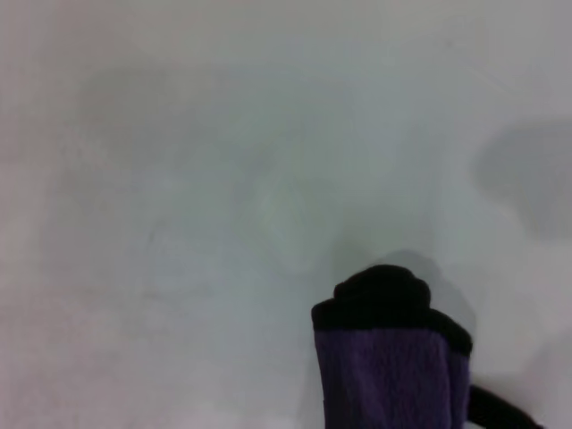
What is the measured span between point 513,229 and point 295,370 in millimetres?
115

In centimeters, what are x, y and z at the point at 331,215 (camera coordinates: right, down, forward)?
(1.8, 0.0, 24.9)

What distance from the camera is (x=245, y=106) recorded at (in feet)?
0.861

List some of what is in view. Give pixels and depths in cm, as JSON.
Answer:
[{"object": "bare tabletop", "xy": [223, 178], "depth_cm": 26.0}]

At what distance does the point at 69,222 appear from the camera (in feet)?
0.889

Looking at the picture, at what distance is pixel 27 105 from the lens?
0.928ft

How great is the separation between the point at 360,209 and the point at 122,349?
0.130m

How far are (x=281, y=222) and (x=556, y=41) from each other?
0.482ft

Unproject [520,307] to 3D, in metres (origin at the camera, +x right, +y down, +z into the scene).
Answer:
(0.098, 0.040, 0.235)

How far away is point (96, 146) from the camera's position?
273 millimetres

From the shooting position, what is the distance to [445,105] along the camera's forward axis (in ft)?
0.813

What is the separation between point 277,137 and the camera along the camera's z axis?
0.258m

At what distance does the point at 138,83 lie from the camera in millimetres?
273

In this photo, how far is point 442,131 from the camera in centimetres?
24.6

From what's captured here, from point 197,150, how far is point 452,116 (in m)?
0.121
